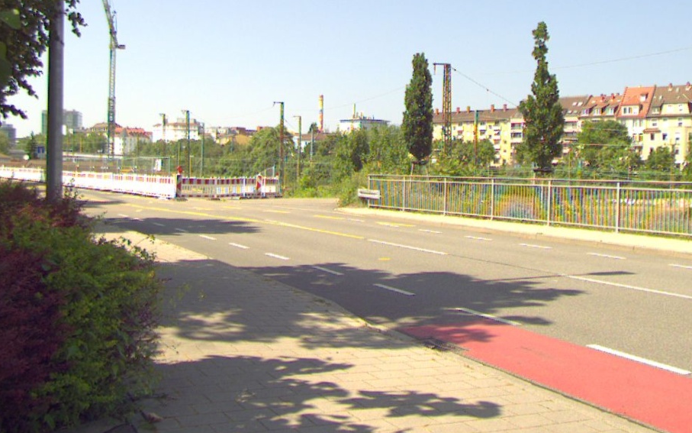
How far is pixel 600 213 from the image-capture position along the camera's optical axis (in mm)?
23038

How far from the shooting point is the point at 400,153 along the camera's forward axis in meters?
43.9

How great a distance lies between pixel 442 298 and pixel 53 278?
5.98 m

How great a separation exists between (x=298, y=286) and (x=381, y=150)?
35.6 meters

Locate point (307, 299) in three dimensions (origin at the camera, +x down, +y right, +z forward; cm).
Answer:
(85, -42, 809)

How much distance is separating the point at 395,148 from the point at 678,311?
3617 cm

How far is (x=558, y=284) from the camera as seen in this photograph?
10.2 metres

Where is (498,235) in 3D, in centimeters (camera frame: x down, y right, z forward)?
(41, 355, 1773)

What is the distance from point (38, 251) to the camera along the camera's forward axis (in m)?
3.78

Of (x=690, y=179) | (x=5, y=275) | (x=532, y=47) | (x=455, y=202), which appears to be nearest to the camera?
(x=5, y=275)

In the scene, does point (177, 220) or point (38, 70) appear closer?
point (38, 70)

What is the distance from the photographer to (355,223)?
20.0 metres

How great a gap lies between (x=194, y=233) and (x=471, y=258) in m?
6.69

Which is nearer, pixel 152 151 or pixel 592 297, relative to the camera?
pixel 592 297

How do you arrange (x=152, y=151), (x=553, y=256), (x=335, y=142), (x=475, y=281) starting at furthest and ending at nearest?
(x=335, y=142) → (x=152, y=151) → (x=553, y=256) → (x=475, y=281)

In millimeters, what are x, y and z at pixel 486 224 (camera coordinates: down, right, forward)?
(189, 3832, 20819)

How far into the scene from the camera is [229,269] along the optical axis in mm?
10068

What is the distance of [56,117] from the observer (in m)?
8.01

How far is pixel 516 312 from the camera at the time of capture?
8.30 meters

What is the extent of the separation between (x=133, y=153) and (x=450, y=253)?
31.8 m

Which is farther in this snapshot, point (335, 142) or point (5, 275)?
point (335, 142)

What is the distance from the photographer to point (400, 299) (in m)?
8.93

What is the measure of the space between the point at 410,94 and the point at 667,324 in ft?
77.8
